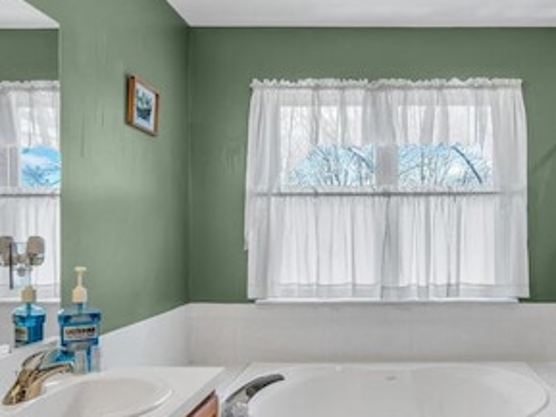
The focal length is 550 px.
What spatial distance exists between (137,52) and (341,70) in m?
1.04

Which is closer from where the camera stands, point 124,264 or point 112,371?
point 112,371

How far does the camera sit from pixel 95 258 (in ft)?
7.17

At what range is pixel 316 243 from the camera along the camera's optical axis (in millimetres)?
2965

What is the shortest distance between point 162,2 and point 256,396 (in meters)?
1.90

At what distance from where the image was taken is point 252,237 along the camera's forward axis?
303cm

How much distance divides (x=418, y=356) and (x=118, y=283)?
5.02 feet

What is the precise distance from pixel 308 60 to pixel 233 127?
0.55 meters

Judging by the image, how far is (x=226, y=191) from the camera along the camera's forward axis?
3.15 meters

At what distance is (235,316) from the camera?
3.07 meters

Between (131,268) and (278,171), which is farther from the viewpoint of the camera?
(278,171)

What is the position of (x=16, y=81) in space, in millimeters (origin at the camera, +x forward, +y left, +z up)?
(1786, 720, 354)

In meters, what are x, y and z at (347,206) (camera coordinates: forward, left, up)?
(2.94, -0.38, 0.01)

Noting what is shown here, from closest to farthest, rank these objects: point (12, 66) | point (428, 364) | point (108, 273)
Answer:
point (12, 66) → point (108, 273) → point (428, 364)

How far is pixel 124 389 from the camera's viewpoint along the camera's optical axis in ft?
5.67

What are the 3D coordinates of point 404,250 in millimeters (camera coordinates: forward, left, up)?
(2858, -683, -227)

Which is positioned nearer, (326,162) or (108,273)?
(108,273)

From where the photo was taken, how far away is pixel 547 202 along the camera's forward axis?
2.79m

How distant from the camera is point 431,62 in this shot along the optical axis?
2.94m

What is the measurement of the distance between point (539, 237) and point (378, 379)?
1157 millimetres

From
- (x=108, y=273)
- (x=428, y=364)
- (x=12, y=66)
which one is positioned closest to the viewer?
(x=12, y=66)

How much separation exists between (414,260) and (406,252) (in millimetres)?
59

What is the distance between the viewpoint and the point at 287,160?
303 cm
